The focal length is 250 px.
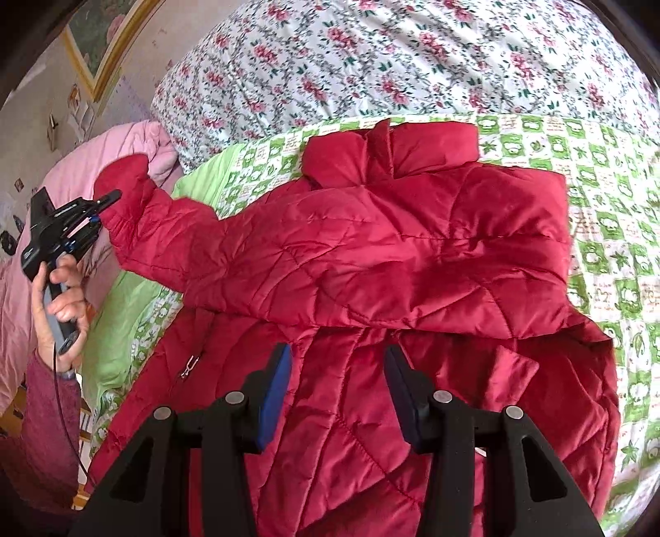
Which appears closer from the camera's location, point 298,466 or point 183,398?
point 298,466

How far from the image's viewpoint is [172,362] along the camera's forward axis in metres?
0.252

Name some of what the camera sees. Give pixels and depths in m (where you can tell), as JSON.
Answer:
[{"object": "pink quilt", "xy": [54, 193]}, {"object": "floral duvet", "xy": [392, 62]}, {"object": "green-and-white patterned sheet", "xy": [610, 256]}, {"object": "red quilted jacket", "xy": [371, 256], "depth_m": 0.214}]

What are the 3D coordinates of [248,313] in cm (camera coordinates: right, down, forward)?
(-8.3, 3.0, 23.4)

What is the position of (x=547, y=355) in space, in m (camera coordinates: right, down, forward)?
(0.143, 0.049, 0.120)

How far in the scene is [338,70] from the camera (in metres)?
0.320

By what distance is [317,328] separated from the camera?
218mm

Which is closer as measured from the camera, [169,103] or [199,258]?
[199,258]

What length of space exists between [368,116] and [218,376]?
1.488 feet

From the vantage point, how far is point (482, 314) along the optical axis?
0.148m

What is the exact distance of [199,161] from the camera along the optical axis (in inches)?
23.18

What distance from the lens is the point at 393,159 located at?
11.40 inches

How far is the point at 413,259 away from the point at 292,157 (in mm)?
357

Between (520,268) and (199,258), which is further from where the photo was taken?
(199,258)

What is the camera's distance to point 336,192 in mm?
257

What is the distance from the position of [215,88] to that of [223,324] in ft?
1.659

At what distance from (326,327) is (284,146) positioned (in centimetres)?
40.2

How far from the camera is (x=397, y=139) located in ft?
0.939
